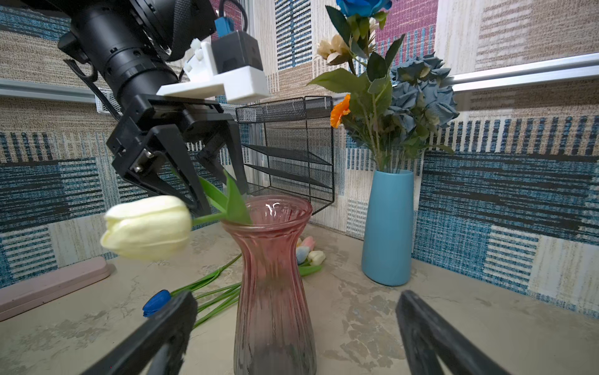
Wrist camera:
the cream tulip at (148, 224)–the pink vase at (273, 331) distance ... 16.7 centimetres.
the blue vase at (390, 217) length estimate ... 21.1 centimetres.
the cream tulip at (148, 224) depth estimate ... 11.8 centimetres.
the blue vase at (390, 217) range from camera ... 40.3 centimetres.
